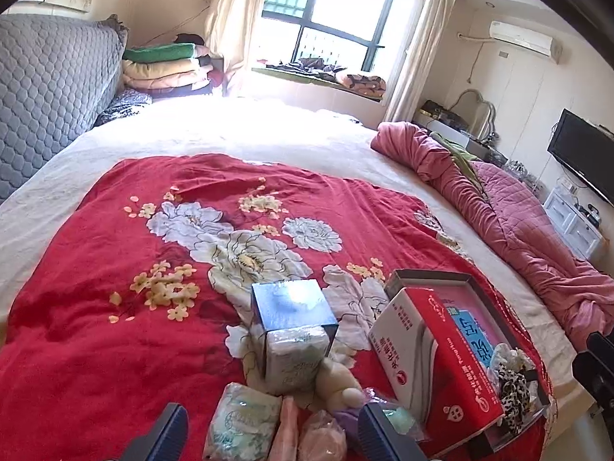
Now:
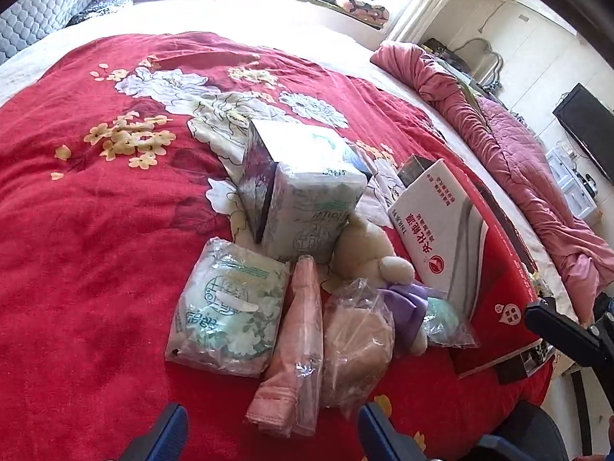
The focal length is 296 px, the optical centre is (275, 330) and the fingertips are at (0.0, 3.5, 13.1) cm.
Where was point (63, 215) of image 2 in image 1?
[125, 360]
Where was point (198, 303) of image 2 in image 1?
[221, 429]
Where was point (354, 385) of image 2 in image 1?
out of view
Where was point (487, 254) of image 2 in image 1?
[436, 368]
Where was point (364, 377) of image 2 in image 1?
out of view
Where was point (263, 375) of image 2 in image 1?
out of view
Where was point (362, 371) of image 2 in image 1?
out of view
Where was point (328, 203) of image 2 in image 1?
[302, 358]
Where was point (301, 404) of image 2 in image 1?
out of view
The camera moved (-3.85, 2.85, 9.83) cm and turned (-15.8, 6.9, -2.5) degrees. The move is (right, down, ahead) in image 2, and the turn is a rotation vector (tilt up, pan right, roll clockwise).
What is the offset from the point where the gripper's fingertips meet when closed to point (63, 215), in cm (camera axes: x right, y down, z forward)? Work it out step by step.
Match in image 1: (125, 360)
Lens distortion: too large to triangulate
Estimated depth: about 15.3 cm
Right of the camera: about -14.6 cm
Down from the camera: about -7.9 cm
Offset = (right, down, depth) - fingertips = (-14.6, -7.9, 15.3) - (0.0, 3.5, 13.1) = (-14.6, -11.4, 2.2) cm
Between the fingers? no
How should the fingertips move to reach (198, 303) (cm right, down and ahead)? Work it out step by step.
Match in image 1: (221, 429)
Lens distortion: too large to triangulate
Estimated depth: about 15.1 cm
Right of the camera = (x - centre x) * depth / focal length = (198 - 275) * 15.1 / 296 = -3.9 cm
Down from the camera = (y - centre y) * depth / focal length = (303 - 330) * 15.1 / 296 = -1.4 cm
Offset = (right, down, depth) - fingertips = (-3.9, -1.4, 15.1) - (0.0, 3.5, 13.1) = (-3.9, -4.9, 2.0) cm
Between the fingers? no
